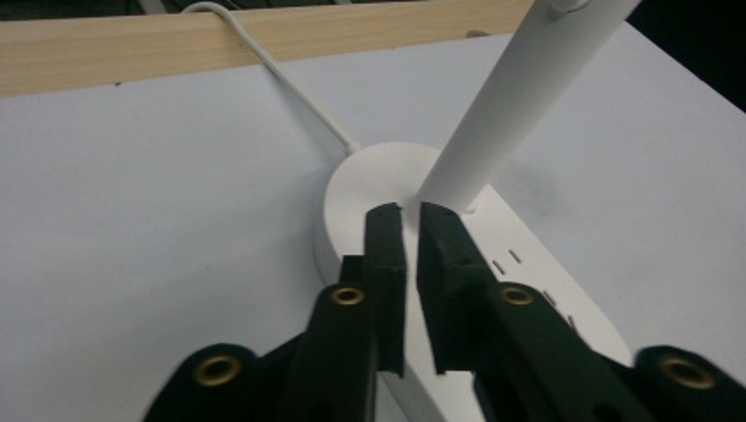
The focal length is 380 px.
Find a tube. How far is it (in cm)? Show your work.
Pixel: (518, 97)
Opposite edges: (494, 69), (544, 110)
Size in pixels = √((544 − 494)² + (110 − 69)²) = 65 px
Real size ≈ 2.0 cm
Depth = focal length × real size ÷ size in pixels = 380 × 2.0 ÷ 65 = 11.7 cm
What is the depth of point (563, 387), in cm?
5.0
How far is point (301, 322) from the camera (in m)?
0.170
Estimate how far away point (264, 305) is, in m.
0.169
